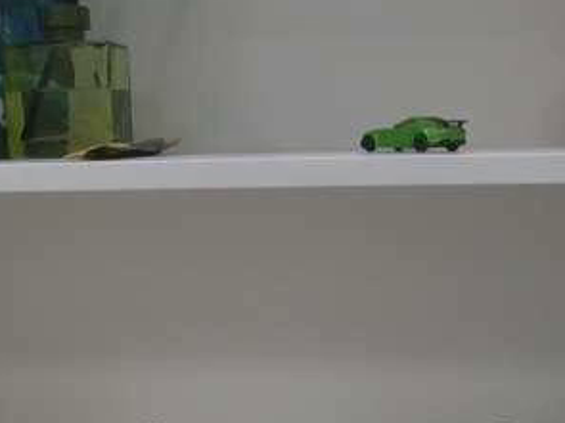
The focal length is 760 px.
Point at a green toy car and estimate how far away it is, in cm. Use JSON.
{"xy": [424, 134], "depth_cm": 52.4}
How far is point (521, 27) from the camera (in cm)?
66.5
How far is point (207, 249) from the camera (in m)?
0.729
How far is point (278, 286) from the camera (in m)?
0.729
